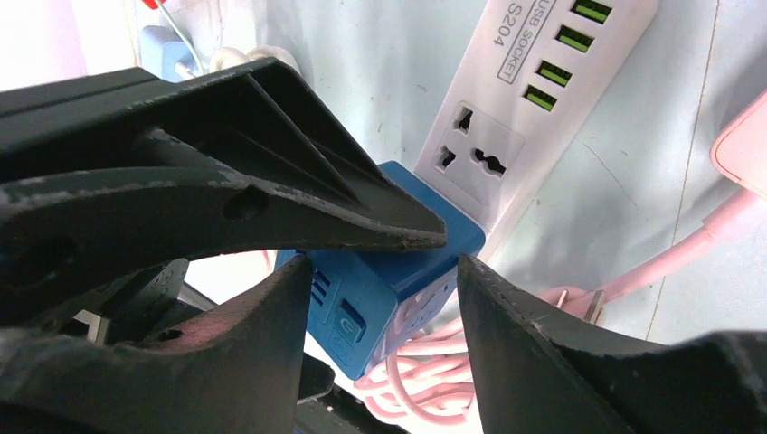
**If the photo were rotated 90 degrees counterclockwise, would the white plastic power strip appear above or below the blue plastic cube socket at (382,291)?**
Above

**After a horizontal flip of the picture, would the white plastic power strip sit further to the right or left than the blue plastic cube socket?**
Left

